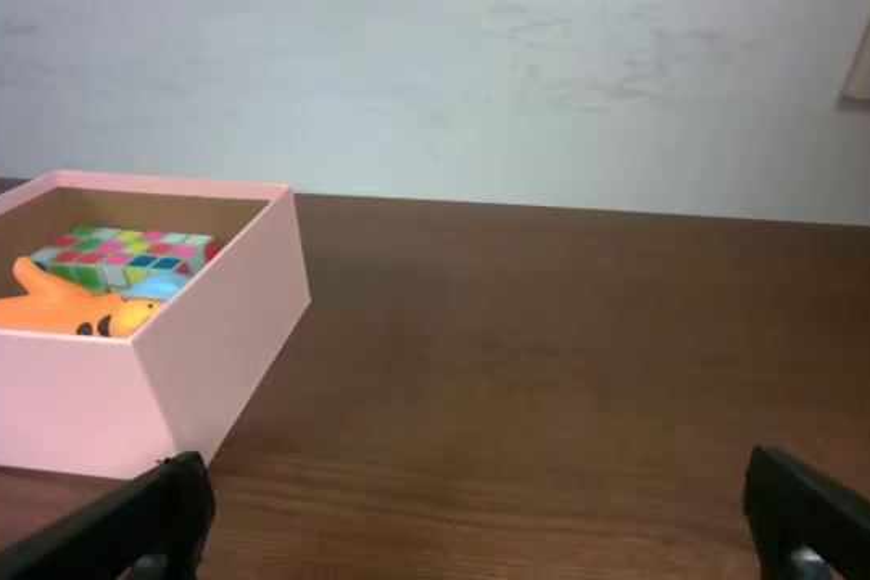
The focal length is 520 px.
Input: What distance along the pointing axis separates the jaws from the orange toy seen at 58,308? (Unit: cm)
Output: 20.4cm
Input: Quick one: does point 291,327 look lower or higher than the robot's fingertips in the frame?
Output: Higher
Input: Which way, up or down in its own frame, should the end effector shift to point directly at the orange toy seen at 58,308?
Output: Down
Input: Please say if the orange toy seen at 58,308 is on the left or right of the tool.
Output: Left
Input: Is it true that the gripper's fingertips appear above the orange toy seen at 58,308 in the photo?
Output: No
